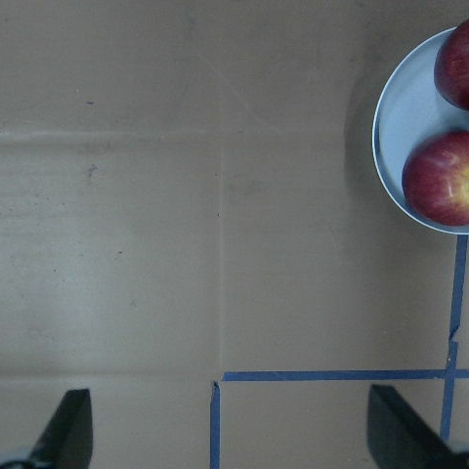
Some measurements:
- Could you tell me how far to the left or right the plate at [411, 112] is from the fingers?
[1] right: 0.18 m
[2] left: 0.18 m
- 1
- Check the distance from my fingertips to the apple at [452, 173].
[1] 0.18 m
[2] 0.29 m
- 2
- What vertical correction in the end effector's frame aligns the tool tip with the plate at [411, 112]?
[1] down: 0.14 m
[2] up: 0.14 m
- 2
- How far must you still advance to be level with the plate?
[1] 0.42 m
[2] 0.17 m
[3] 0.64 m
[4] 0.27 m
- 4
